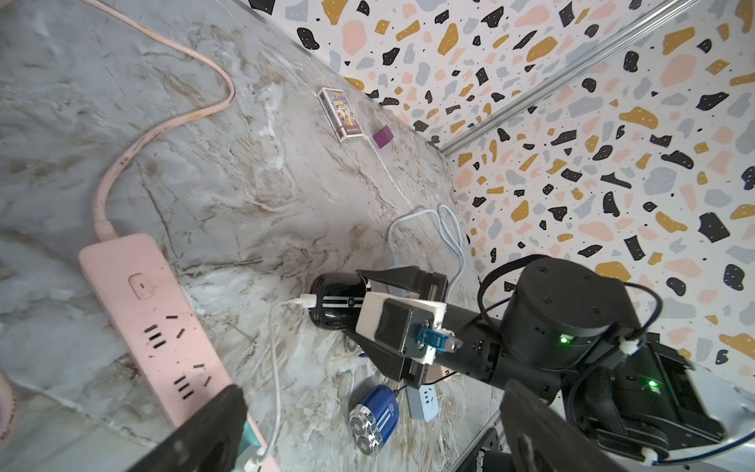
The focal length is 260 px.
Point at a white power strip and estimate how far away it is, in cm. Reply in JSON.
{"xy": [423, 399], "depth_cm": 39.7}
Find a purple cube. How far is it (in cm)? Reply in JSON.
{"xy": [383, 135], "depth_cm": 56.1}
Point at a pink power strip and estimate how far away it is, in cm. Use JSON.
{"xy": [124, 266], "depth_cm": 19.1}
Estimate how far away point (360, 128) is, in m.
0.506
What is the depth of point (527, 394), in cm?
8.1
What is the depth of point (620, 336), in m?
0.166
